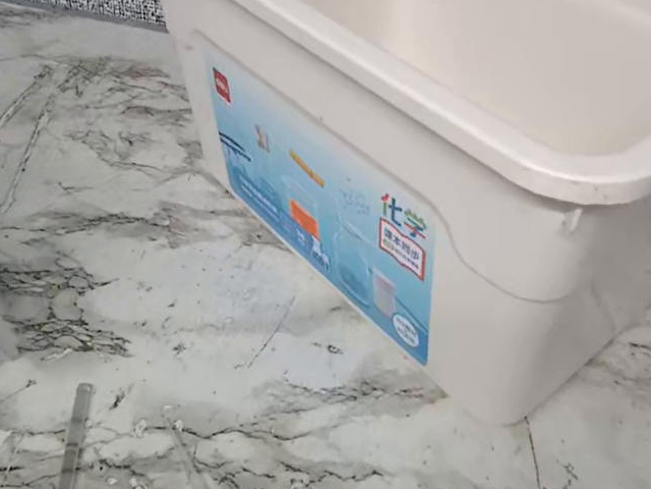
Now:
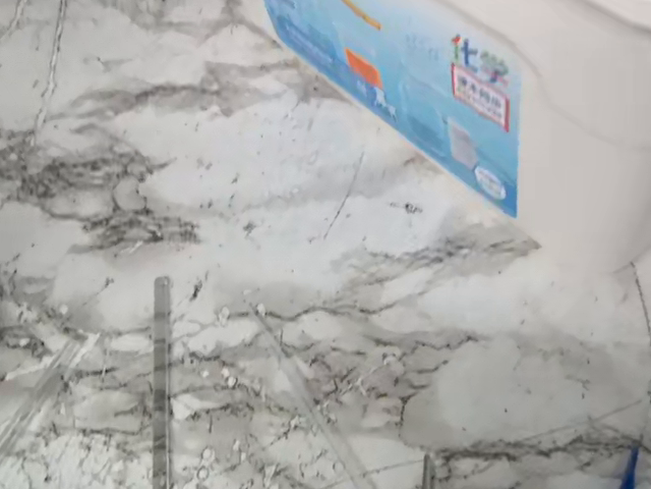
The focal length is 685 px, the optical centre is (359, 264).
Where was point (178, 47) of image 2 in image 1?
[137, 184]
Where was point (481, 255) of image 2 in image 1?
[392, 398]
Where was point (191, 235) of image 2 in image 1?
[121, 349]
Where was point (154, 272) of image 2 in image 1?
[78, 379]
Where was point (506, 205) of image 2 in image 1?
[418, 352]
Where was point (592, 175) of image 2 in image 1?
[491, 324]
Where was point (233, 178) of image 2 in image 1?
[170, 303]
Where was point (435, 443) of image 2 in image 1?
out of view
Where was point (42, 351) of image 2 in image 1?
out of view
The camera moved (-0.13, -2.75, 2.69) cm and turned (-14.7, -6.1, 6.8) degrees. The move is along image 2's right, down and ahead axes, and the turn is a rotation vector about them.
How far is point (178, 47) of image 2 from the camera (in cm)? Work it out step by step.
Same point in image 1: (137, 184)
Lens distortion: small, but non-square pixels can throw off triangulation
Depth ~ 43.3 cm
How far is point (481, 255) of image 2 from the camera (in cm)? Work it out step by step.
Same point in image 1: (392, 398)
Lens distortion: small, but non-square pixels can throw off triangulation
Depth ~ 33.1 cm
